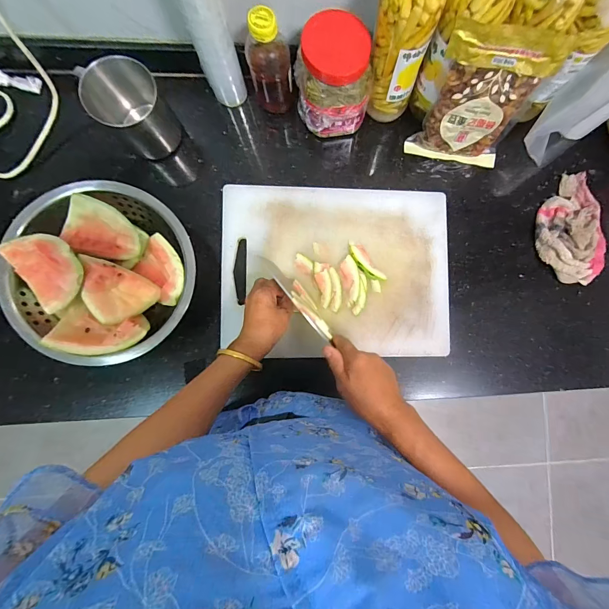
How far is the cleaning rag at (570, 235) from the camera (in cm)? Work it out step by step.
Opposite edges: (563, 174), (581, 285)
Real span ≈ 20.9 cm
Span in the image = √((581 - 563)² + (285 - 174)²) = 112 px
Focal length ≈ 320 px
Distance from the camera = focal length · real span / span in the image = 320 · 20.9 / 112 = 59.7 cm
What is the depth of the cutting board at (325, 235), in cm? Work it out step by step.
Opposite edges: (221, 271), (448, 271)
Real span ≈ 38.9 cm
Span in the image = 448 - 221 = 227 px
Distance from the camera = focal length · real span / span in the image = 320 · 38.9 / 227 = 54.8 cm
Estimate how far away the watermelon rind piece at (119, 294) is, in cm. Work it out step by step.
Opposite edges: (79, 257), (160, 292)
Real span ≈ 13.2 cm
Span in the image = √((160 - 79)² + (292 - 257)²) = 88 px
Distance from the camera = focal length · real span / span in the image = 320 · 13.2 / 88 = 48.0 cm
